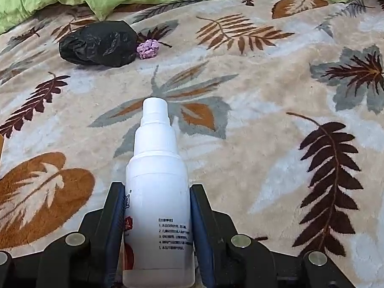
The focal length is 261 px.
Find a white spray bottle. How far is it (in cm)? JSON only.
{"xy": [159, 210], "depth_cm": 10.3}
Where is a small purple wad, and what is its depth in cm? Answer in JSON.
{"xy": [149, 49], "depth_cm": 37.5}
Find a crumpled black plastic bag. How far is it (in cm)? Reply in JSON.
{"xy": [98, 43], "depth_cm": 35.0}
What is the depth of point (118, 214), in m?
0.10
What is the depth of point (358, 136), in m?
0.20
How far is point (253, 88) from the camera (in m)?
0.28
